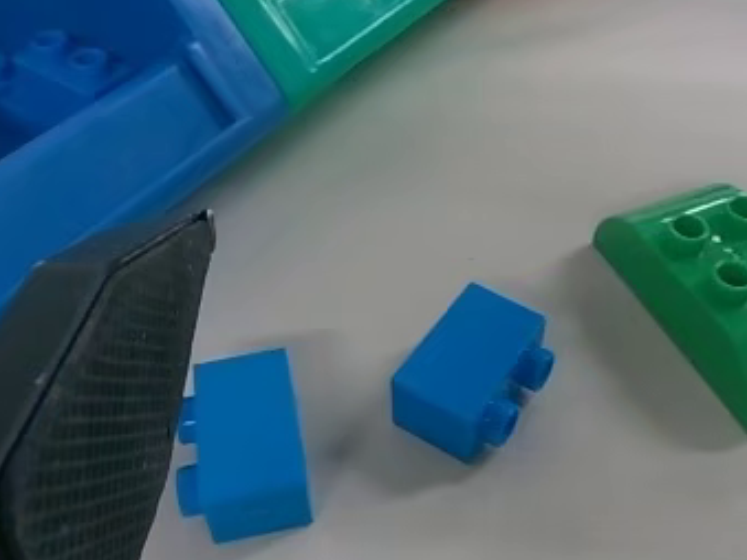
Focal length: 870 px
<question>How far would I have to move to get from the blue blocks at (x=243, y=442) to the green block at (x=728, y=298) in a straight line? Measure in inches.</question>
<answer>4.1 in</answer>
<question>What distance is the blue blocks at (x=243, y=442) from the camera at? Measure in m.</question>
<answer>0.163 m</answer>
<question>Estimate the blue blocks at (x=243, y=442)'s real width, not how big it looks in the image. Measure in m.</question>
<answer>0.020 m</answer>
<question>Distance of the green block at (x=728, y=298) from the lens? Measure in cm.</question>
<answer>18.6 cm</answer>
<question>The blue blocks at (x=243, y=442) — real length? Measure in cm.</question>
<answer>3.5 cm</answer>
